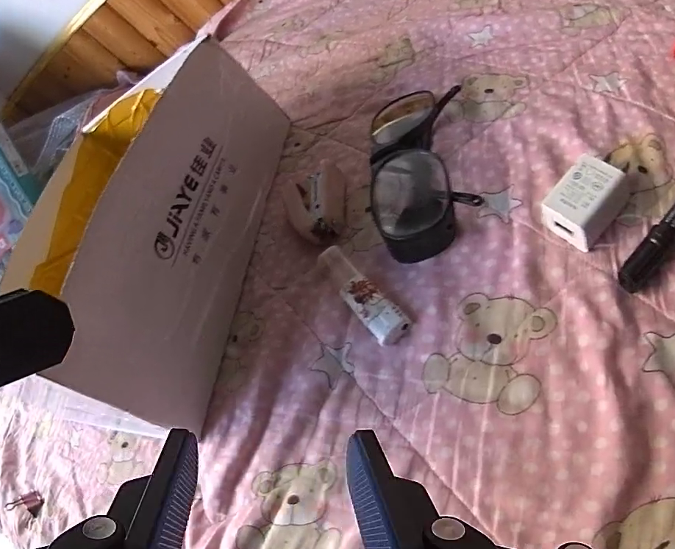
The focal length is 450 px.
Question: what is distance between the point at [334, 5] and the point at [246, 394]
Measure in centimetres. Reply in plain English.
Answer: Looks like 51.0 centimetres.

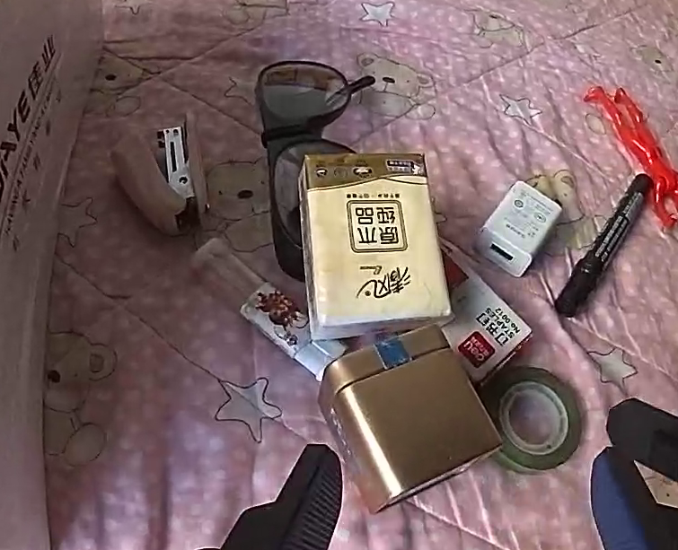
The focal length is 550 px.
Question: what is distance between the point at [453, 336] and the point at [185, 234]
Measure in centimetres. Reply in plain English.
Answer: Looks like 13.5 centimetres.

